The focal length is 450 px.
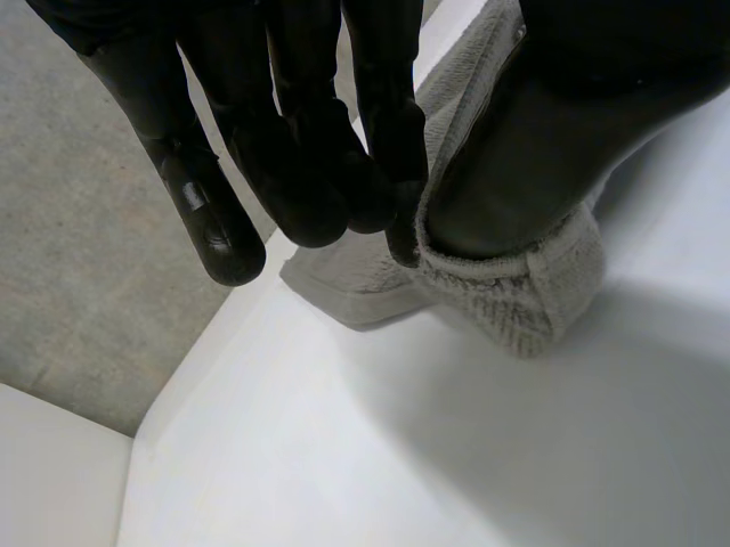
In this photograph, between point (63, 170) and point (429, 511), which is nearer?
point (429, 511)

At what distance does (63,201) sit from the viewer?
1.777 ft

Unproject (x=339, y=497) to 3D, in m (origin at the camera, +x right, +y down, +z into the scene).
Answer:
(-0.012, 0.101, 0.205)

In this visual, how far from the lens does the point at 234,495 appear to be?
0.930ft

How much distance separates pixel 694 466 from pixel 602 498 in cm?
2.5

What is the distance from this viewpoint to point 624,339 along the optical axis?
0.147 metres

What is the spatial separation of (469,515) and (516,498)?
19 mm

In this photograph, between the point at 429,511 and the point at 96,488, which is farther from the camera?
the point at 96,488

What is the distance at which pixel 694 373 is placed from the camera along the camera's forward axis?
0.128 m

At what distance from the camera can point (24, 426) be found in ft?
1.617

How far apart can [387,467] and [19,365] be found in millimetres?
569

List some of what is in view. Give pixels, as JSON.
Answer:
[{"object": "towel", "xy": [502, 298]}]

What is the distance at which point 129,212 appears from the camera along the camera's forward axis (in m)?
0.572

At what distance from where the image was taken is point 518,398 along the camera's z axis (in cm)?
16.3

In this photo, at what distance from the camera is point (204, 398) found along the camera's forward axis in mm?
436

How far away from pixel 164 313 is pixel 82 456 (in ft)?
0.629

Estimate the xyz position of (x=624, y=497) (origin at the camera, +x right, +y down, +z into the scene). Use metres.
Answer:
(0.071, 0.060, 0.122)

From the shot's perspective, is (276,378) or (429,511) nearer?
(429,511)
